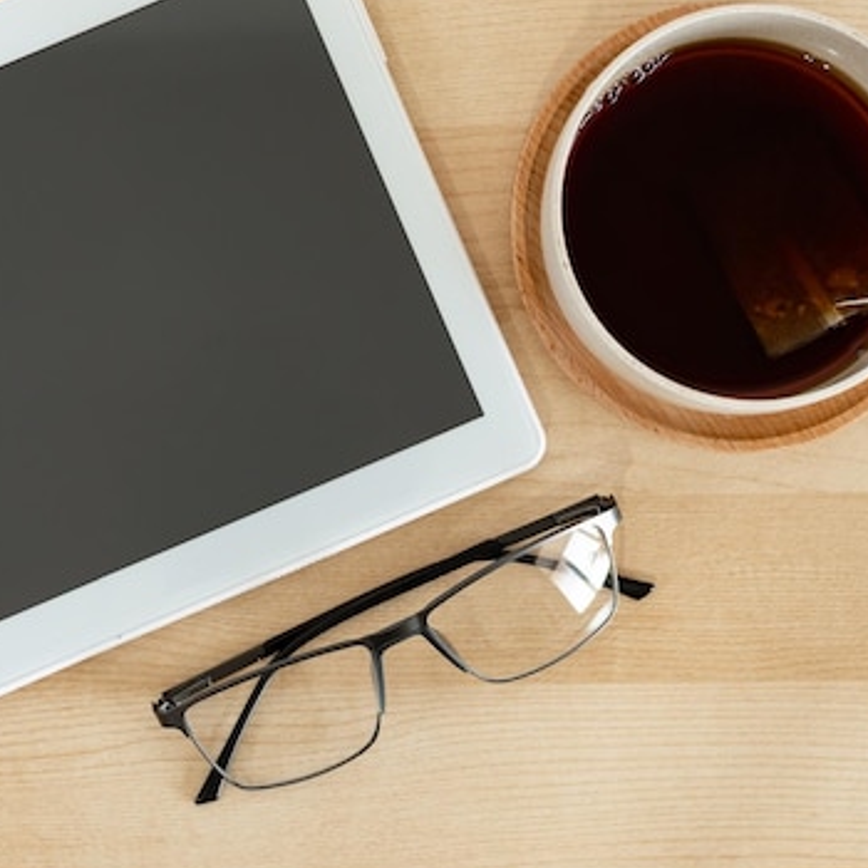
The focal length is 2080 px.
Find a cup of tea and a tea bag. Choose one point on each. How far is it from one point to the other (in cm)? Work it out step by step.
Cup of tea: pixel (760, 219), depth ≈ 52.4 cm
Tea bag: pixel (794, 239), depth ≈ 52.2 cm
Offset in the image plane ≈ 1.0 cm
Depth offset = 52.4 − 52.2 = 0.2 cm
Distance = √(offset in the image plane² + depth offset²) = √(1.0² + 0.2²) = 1.0 cm
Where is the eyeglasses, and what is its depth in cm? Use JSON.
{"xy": [343, 680], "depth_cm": 57.4}
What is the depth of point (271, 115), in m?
0.544
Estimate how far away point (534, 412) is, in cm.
55.0
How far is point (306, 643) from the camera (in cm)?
57.0
